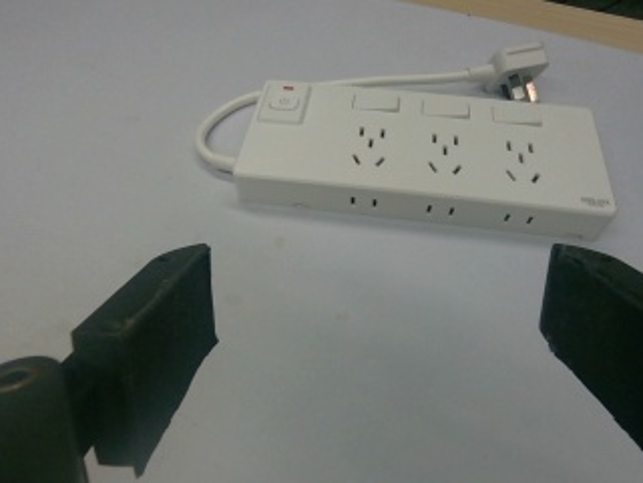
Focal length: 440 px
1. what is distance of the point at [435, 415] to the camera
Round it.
0.20 metres.
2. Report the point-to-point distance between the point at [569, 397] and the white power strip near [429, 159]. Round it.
0.14 metres.
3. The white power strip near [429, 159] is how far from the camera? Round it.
0.25 metres.
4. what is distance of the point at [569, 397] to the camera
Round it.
0.20 metres.
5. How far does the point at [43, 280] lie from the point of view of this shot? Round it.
0.24 metres.
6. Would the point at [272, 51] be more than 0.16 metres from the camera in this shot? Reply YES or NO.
YES.
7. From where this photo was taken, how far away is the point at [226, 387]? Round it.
0.21 metres.
